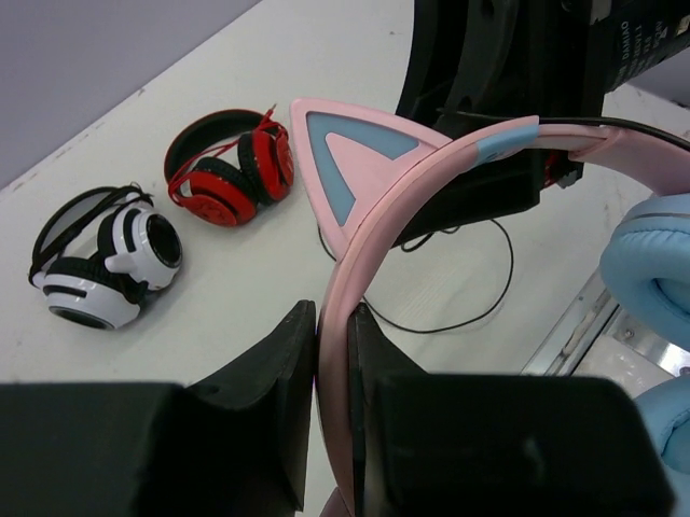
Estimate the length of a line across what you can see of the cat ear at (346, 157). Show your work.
Real size ≈ 3.9 cm
Endpoints: (290, 105), (385, 192)
Size in pixels = sqrt((385 - 290)^2 + (192 - 105)^2) = 129 px
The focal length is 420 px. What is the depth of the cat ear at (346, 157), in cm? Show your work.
Distance from the camera = focal length * real size / size in pixels = 420 * 3.9 / 129 = 12.7 cm
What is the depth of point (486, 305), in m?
0.461
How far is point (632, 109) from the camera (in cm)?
56.0
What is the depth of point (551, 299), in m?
0.457
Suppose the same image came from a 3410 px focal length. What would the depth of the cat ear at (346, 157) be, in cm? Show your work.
Distance from the camera = focal length * real size / size in pixels = 3410 * 3.9 / 129 = 103.1 cm
